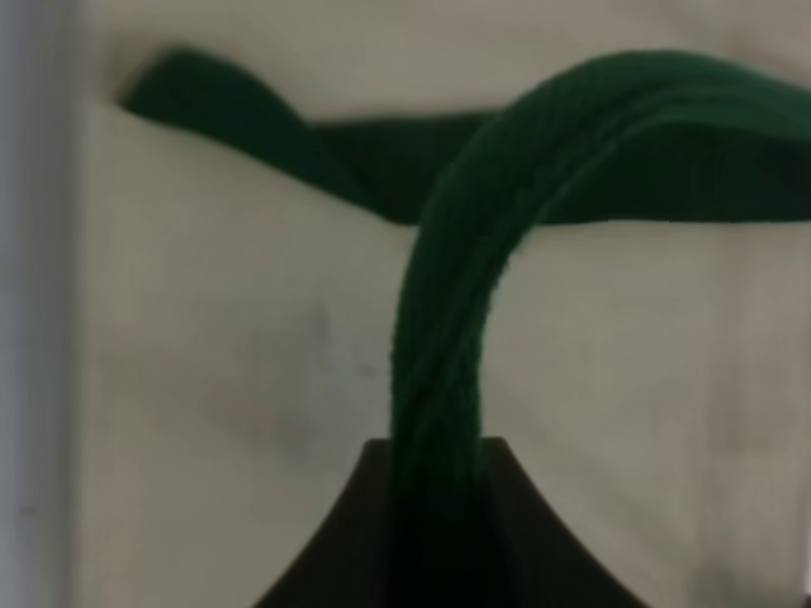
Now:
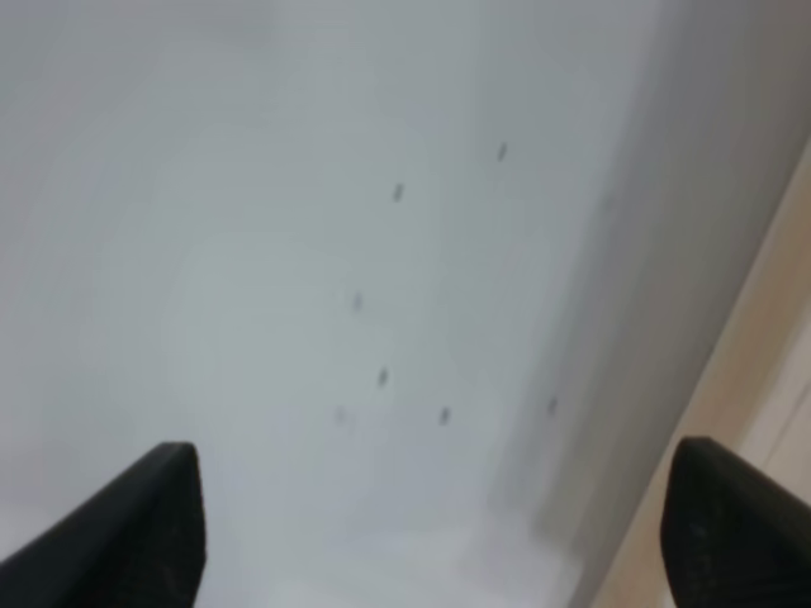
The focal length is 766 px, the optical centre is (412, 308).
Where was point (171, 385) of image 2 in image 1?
out of view
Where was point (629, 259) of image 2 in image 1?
[33, 386]
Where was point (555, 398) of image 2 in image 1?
[20, 506]
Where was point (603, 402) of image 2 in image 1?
[56, 498]
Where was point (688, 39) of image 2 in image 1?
[14, 232]
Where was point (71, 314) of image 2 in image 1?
out of view
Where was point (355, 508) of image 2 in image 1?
out of view
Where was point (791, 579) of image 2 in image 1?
on the gripper
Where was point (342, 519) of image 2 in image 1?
out of view
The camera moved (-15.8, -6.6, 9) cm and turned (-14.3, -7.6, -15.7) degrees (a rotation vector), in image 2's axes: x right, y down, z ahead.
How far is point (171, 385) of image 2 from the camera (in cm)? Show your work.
Match in image 1: out of view, so can't triangulate
Estimated depth ≈ 23.4 cm
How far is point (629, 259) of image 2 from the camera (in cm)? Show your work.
Match in image 1: (33, 386)
Lens distortion: small
Corrected for the turn = (33, 386) rotated by (14.3, 7.6, 15.7) degrees = (164, 108)
Shift in x = 164 - 629 = -465 px
Pixels from centre = 164 - 412 = -248 px
Depth = (focal length × move right - pixels from centre × move ahead) / shift = (766 × (-15.8) - (-248) × 9) / (-465) = (-12102.8 - (-2232)) / (-465) = -9870.8 / (-465) = 21.2 cm
